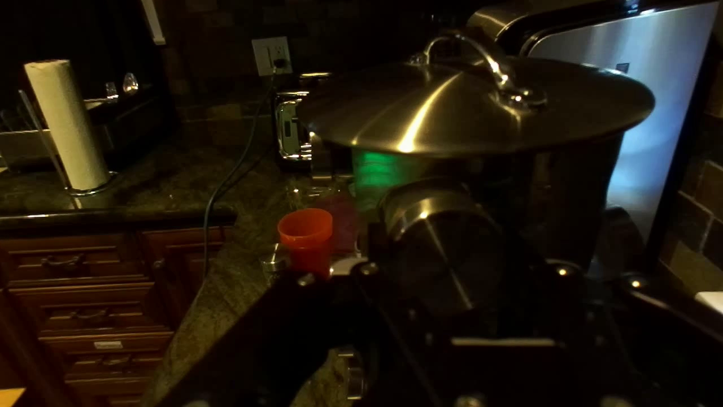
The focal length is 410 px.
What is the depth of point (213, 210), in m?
0.882
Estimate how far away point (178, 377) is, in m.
0.488
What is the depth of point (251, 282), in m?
0.636
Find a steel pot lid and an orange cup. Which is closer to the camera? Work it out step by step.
Steel pot lid: at (448, 120), depth ~ 16.9 cm
Orange cup: at (305, 226), depth ~ 59.0 cm
Depths: 16.9 < 59.0
Closer: steel pot lid
